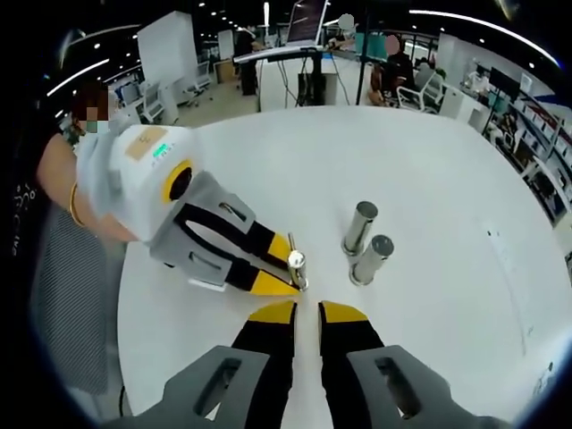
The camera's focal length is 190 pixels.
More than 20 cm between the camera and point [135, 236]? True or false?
False.
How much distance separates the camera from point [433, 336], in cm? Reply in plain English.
The camera is separated from point [433, 336] by 13.2 cm.
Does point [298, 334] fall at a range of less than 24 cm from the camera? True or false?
True.
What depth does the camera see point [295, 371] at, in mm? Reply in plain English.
From the lens, point [295, 371] is about 129 mm away.
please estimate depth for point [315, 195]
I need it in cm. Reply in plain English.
Relative to the camera, point [315, 195] sits at a depth of 25.4 cm.
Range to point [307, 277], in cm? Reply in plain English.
In camera coordinates, point [307, 277] has a depth of 18.6 cm.
